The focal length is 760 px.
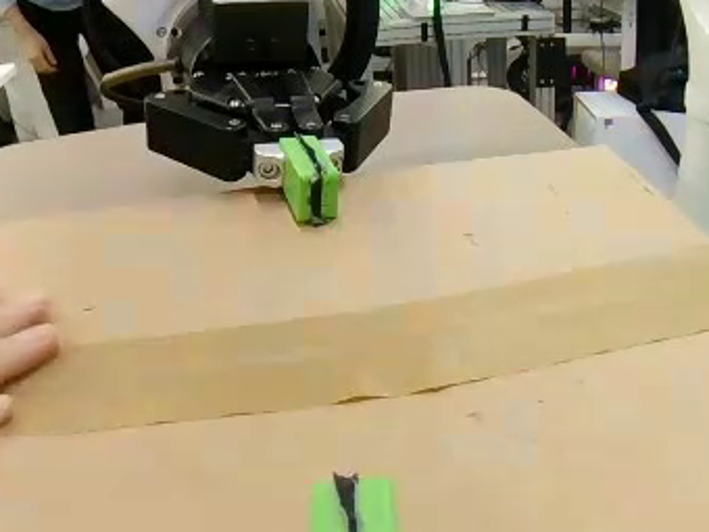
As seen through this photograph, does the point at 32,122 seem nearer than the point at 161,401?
No

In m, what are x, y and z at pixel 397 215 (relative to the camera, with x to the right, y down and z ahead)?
(0.018, -0.021, 0.311)

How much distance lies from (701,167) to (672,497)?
0.609 m

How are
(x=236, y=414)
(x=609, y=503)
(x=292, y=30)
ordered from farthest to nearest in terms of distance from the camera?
(x=292, y=30)
(x=236, y=414)
(x=609, y=503)

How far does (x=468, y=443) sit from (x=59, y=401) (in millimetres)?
122

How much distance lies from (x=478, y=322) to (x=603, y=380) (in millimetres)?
47

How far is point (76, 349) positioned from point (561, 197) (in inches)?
8.09

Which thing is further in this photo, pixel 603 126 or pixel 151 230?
pixel 603 126

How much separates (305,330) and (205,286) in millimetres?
50

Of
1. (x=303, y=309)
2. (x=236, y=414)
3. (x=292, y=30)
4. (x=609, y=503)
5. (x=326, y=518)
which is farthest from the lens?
(x=292, y=30)

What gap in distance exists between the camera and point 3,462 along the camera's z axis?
7.54 inches

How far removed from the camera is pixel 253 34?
371mm

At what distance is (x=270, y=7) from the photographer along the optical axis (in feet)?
1.193

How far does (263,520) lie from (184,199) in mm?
203

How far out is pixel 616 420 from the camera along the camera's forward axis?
0.637 feet

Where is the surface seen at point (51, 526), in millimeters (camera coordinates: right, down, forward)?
(-76, 65, 171)

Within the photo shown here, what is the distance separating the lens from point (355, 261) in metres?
0.280

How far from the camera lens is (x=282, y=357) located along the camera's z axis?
9.07 inches

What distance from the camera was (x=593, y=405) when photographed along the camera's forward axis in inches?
7.88

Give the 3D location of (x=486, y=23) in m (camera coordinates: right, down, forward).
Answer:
(0.384, -0.694, 2.078)

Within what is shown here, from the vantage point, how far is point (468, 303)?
250mm

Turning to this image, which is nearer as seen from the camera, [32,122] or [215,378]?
[215,378]

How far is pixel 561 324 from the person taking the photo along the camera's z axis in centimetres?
23.6
